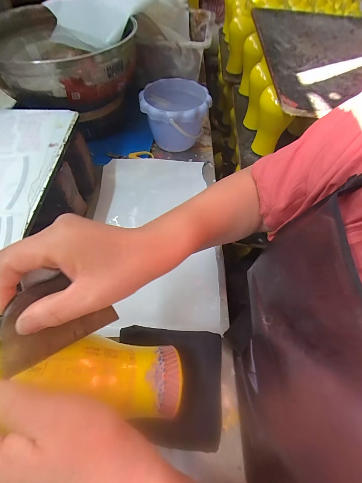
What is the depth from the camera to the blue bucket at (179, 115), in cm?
57.3
